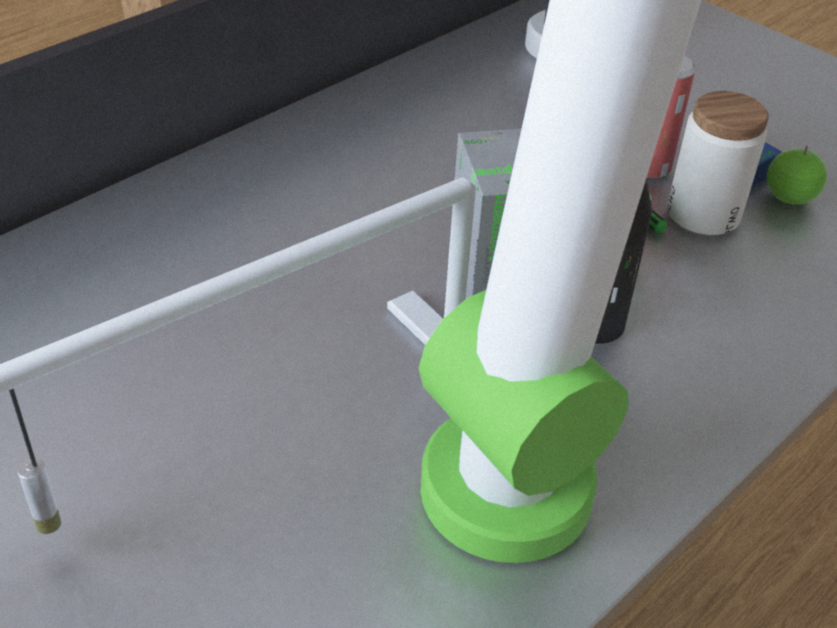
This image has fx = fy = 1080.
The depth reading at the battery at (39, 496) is 76.1 cm.
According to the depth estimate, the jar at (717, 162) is 106.9 cm from the camera.
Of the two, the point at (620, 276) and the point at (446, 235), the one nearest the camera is the point at (620, 276).
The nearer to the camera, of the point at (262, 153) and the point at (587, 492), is the point at (587, 492).
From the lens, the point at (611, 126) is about 60.9 cm away.
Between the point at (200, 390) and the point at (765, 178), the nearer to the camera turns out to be the point at (200, 390).
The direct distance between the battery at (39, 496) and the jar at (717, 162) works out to 70.0 cm.
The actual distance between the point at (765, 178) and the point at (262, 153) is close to 56.6 cm.
